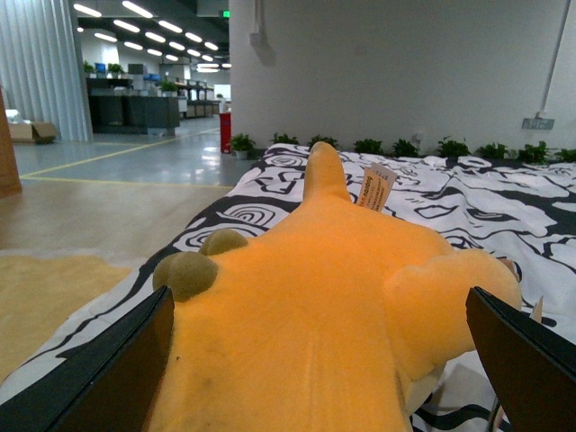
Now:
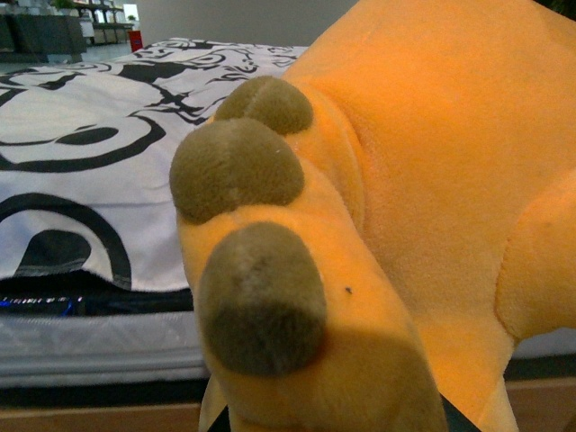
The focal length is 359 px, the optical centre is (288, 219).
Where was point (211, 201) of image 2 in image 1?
moved
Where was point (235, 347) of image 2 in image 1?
on the gripper
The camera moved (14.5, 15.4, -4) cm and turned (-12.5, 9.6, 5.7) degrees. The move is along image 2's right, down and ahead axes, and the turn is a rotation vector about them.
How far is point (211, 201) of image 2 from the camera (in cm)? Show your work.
Match in image 1: it moved, so can't triangulate
Estimated depth ≈ 6.5 cm
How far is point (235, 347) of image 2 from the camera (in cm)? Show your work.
Match in image 1: it moves with the camera, so can't triangulate
Estimated depth ≈ 5.8 cm
